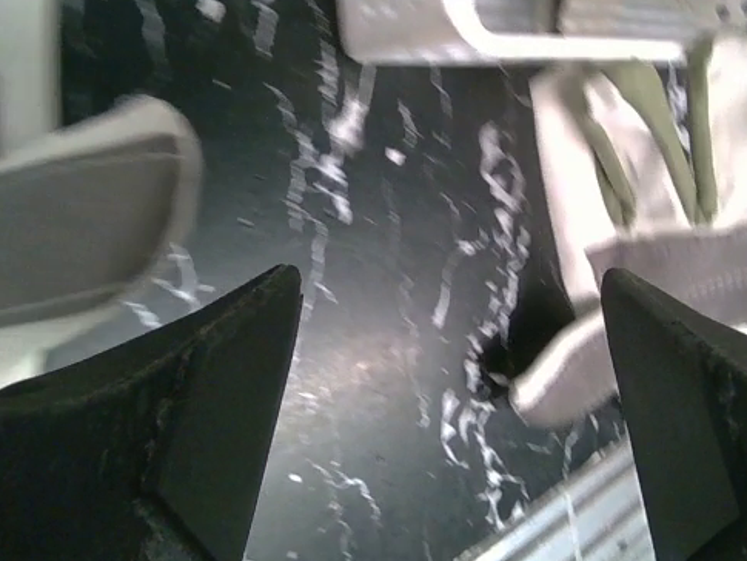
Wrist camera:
Question: Which direction in the camera image, left or right, would you advise sending the gripper so it ends up nearer the glove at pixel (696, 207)?
Answer: right

Question: If something struck the glove on its right as seen in the photo, would the glove move toward the edge or the middle of the frame?
Answer: the middle

